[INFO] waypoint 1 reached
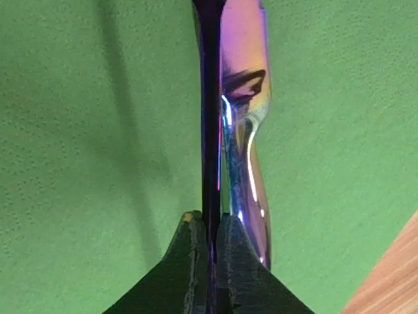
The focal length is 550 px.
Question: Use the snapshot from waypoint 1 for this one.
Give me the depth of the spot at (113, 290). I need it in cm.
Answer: 17.8 cm

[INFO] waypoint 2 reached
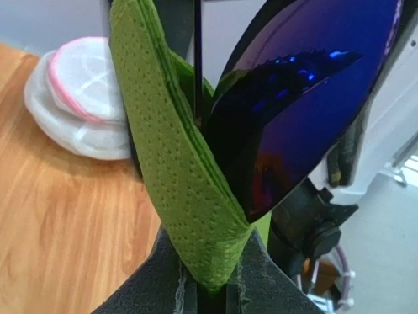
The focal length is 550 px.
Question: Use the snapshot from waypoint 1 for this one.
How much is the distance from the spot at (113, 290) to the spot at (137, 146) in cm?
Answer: 5.2 cm

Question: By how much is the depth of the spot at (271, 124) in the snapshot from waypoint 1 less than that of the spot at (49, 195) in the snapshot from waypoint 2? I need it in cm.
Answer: 40.1 cm

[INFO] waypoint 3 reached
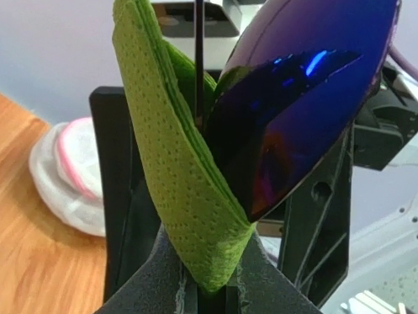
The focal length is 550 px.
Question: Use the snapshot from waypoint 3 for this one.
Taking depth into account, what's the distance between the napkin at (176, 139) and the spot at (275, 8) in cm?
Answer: 3.3 cm

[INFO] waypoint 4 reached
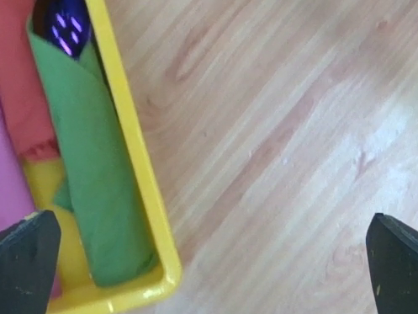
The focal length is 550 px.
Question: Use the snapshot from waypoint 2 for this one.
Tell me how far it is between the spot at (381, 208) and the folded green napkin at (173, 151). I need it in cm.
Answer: 76.3 cm

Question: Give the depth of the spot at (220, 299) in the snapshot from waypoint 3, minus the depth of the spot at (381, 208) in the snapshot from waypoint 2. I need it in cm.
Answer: -71.7 cm

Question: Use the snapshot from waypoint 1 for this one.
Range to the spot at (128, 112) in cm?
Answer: 15.1 cm

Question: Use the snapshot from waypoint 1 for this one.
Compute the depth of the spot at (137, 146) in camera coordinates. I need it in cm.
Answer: 15.7 cm

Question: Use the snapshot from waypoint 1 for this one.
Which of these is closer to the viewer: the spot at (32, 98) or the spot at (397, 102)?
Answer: the spot at (32, 98)

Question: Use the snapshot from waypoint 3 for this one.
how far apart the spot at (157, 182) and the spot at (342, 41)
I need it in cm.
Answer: 4.0 cm

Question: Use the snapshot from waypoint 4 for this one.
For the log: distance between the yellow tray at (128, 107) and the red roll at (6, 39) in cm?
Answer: 10.5 cm

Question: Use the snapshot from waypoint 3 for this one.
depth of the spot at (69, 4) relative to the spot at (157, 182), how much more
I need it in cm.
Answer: 68.0 cm

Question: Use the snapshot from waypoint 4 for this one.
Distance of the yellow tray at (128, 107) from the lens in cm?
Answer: 36.5 cm

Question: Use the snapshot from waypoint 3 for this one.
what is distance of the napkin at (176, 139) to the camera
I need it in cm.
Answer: 9.4 cm

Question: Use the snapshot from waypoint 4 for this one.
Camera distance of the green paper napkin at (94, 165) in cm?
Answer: 38.3 cm

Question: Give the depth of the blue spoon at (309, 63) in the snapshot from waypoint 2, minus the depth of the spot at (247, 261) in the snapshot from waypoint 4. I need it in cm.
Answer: -33.1 cm

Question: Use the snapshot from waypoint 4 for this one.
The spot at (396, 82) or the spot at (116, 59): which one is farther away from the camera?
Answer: the spot at (396, 82)

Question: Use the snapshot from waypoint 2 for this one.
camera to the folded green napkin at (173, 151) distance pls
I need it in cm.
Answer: 9.6 cm

